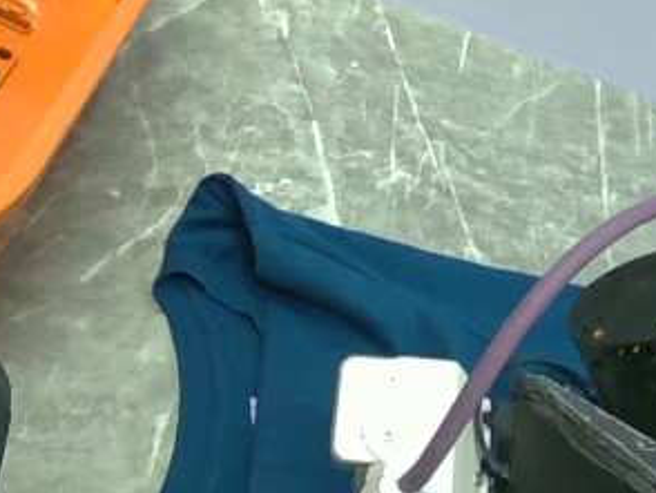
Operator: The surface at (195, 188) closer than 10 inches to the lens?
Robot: No.
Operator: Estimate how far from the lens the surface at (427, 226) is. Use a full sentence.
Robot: From the look of it, the surface at (427, 226) is 24.2 inches from the camera.
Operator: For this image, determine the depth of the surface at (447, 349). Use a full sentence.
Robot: The surface at (447, 349) appears at a camera distance of 21.2 inches.
